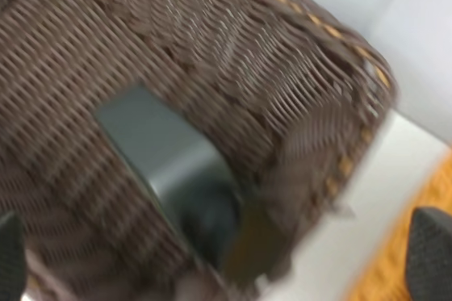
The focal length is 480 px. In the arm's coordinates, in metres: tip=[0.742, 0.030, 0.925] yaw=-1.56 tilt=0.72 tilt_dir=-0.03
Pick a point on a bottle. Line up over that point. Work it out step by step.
Bottle: at (178, 181)
Where the gripper would land: (200, 258)
Offset right in the image: about -0.012 m
Offset up in the image: about 0.031 m
Image right, in the arm's axes = (cos(yaw), sin(yaw)) = (cos(-1.56), sin(-1.56)) = (0.011, -1.000)
Image up, in the arm's axes = (-sin(yaw), cos(yaw)) = (1.000, 0.011)
Move = offset right * image right + offset up * image up = -0.012 * (0.011, -1.000) + 0.031 * (1.000, 0.011) = (0.031, 0.012) m
Goal = tip + move = (0.742, 0.030) + (0.031, 0.012) = (0.773, 0.042) m
Distance to move = sqrt(0.031^2 + 0.012^2) = 0.033 m
Lined up before the move (within 0.02 m)? 0.033 >= 0.02, so no
